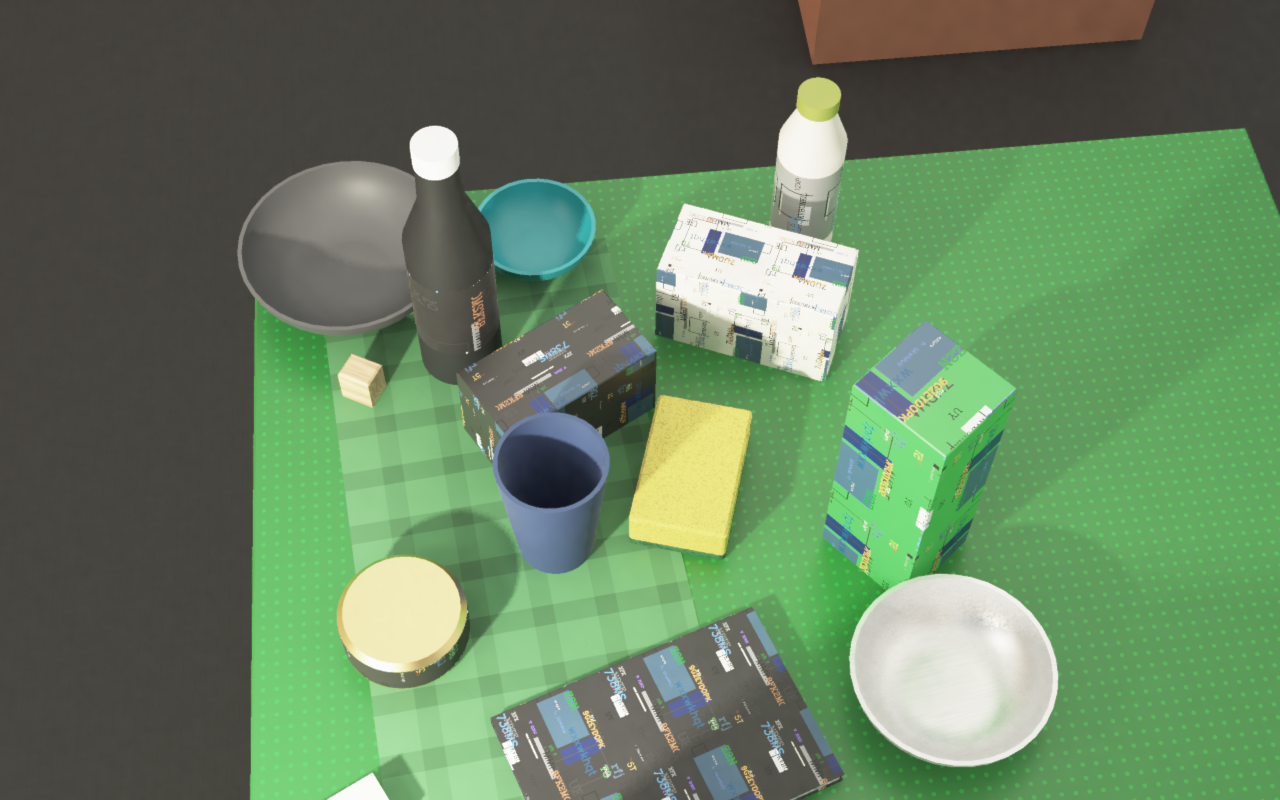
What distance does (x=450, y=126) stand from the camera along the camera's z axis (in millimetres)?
2323

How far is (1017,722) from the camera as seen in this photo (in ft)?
3.697

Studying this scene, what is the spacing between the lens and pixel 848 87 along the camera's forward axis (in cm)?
236.6

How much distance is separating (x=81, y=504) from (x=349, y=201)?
0.824 m

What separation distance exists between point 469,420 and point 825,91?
34.1 centimetres

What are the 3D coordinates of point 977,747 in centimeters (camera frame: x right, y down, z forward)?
(21.6, 22.2, 112.1)

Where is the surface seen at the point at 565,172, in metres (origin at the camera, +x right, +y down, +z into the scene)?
(-0.097, -0.296, 2.282)

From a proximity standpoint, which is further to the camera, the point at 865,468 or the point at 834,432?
the point at 834,432

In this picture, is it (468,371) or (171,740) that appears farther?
(171,740)

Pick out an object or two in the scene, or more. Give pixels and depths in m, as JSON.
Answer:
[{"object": "bottle", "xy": [810, 163], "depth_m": 1.256}, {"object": "cup", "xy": [552, 479], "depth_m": 1.195}]

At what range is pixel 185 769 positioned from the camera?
1838mm

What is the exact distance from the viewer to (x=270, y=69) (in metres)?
2.375

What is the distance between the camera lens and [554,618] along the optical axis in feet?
3.870

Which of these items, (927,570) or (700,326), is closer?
(927,570)

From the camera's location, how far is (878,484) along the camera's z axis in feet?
3.632

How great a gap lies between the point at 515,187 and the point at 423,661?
1.316 ft

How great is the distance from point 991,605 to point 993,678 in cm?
4.8

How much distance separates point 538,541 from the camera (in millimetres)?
1149
